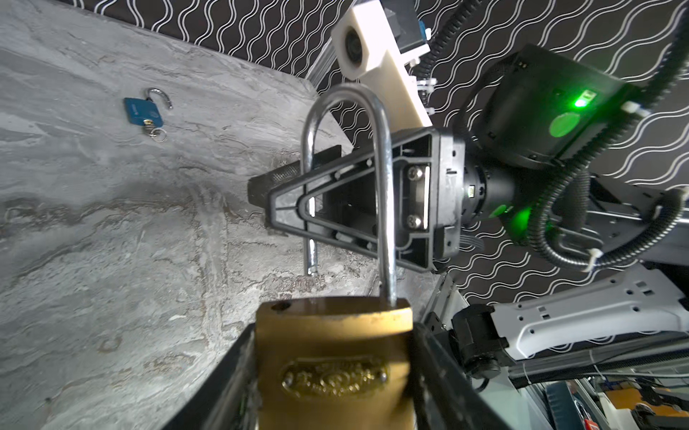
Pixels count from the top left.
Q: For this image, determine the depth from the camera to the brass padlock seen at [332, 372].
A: 78 mm.
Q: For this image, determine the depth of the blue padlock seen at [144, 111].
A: 331 mm.
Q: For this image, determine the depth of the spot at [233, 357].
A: 73 mm.
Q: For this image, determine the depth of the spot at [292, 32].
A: 669 mm.
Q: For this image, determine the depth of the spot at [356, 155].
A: 120 mm.
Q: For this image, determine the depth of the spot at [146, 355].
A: 219 mm.
